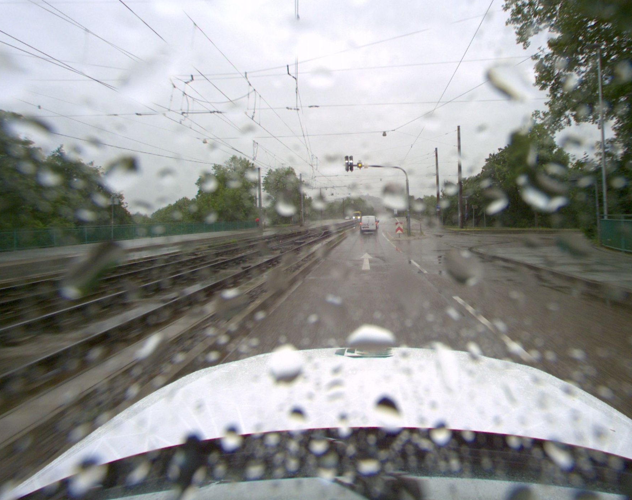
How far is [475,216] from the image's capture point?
4339cm

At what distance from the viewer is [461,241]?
21.2 m

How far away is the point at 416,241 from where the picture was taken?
21.7 metres

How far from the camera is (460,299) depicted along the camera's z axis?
6.32 meters

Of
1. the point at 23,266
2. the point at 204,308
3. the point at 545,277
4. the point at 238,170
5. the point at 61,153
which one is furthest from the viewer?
the point at 238,170

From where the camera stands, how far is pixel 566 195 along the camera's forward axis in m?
33.3

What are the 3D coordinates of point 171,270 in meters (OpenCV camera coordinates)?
(-4.55, 0.61, 12.04)

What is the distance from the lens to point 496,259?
11.9m

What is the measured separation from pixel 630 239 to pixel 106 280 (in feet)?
50.9

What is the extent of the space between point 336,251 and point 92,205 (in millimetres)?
49076

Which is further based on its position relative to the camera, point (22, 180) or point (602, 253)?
point (22, 180)

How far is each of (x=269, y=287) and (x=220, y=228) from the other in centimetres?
4698

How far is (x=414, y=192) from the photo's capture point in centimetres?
2362

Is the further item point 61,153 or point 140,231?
point 61,153

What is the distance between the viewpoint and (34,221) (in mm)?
26431

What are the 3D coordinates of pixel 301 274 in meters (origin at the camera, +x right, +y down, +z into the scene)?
(-0.32, 0.61, 9.41)

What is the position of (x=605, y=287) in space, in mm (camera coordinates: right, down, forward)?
(5787, 754, 6345)

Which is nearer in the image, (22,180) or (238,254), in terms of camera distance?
(238,254)

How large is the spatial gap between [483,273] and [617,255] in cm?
542

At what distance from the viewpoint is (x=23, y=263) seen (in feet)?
51.6

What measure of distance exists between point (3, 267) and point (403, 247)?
2030 cm

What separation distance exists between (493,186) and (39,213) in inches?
1891

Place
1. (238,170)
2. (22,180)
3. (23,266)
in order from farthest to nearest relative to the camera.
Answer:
(238,170)
(22,180)
(23,266)
